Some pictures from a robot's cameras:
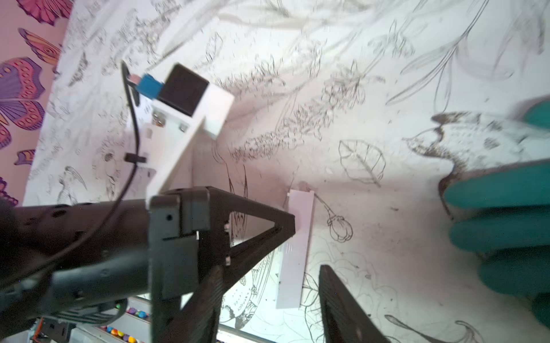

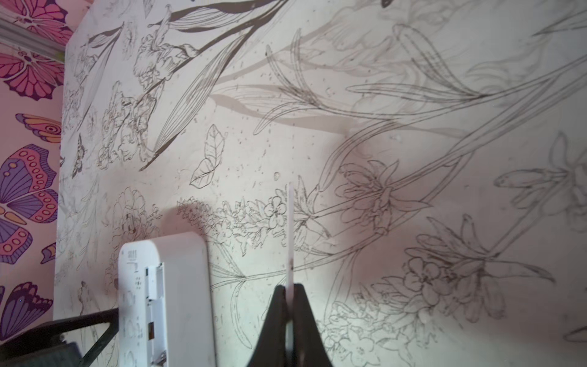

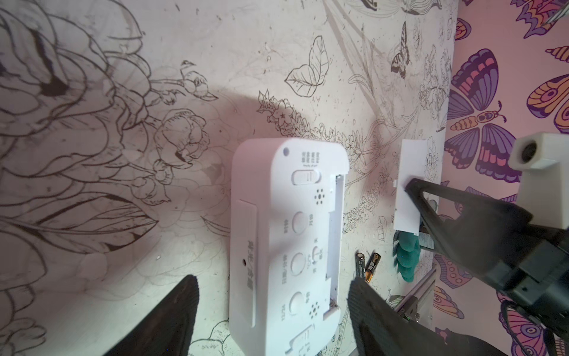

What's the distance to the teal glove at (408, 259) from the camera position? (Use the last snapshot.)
about 34 cm
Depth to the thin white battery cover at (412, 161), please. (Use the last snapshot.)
about 22 cm
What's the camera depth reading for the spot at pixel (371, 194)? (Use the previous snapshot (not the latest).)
about 13 cm
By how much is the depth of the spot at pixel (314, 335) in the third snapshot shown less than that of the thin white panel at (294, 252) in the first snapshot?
5 cm
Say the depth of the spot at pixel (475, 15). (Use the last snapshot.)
about 54 cm
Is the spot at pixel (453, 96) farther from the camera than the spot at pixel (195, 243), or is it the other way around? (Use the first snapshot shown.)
the spot at pixel (453, 96)
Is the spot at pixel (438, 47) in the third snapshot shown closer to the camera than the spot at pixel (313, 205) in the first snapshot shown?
no
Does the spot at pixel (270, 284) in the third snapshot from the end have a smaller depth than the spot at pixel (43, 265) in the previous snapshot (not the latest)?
yes
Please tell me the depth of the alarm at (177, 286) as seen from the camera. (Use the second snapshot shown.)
about 17 cm
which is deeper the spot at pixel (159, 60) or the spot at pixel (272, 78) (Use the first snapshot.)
the spot at pixel (159, 60)
